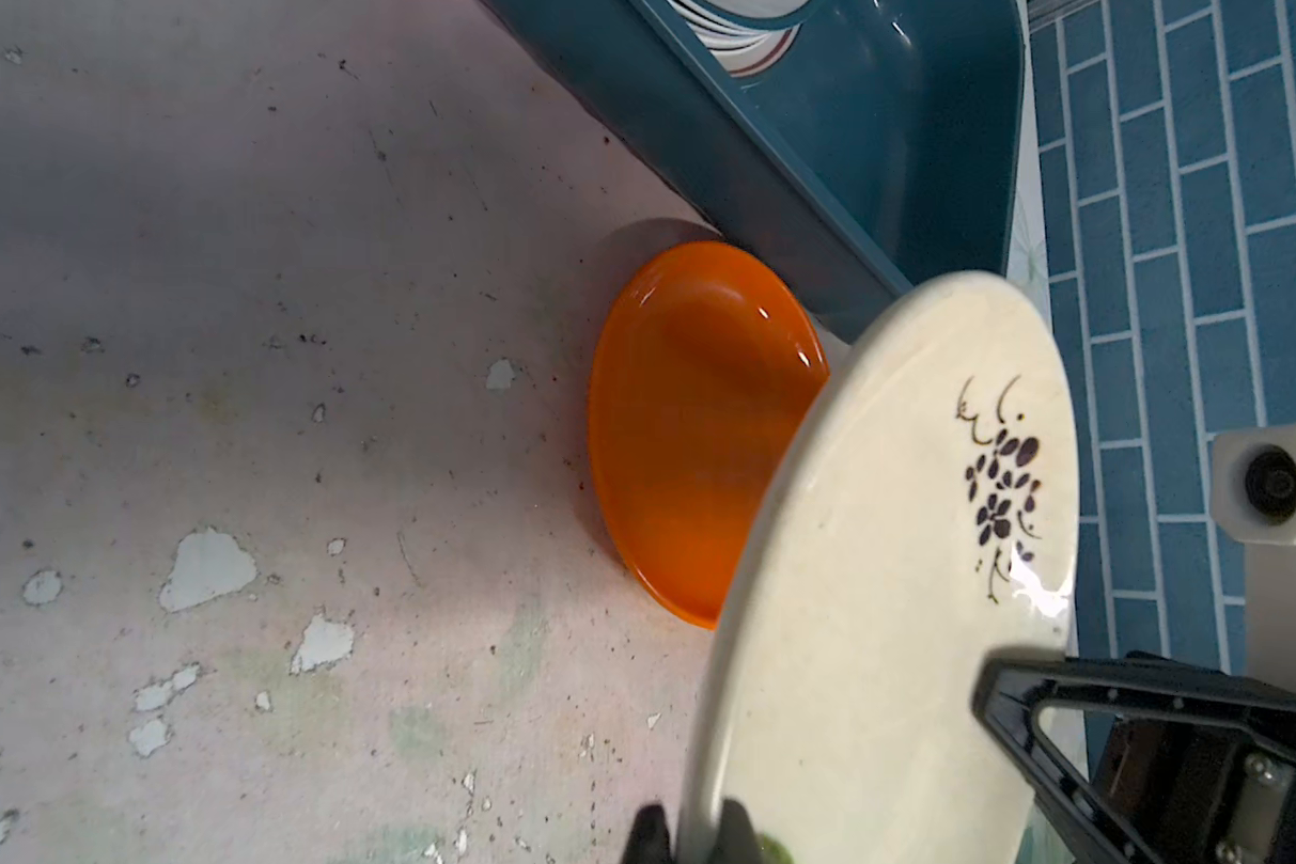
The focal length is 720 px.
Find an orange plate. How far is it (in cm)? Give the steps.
Pixel: (708, 370)
Opposite edges: (622, 557), (756, 261)
Size in pixels = √((756 - 622)² + (557 - 261)²) = 325 px
True size ≈ 13.6 cm
Distance from the camera = focal length · true size / size in pixels = 720 · 13.6 / 325 = 30.1 cm
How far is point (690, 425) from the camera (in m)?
0.301
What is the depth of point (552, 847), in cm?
24.7
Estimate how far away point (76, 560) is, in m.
0.167
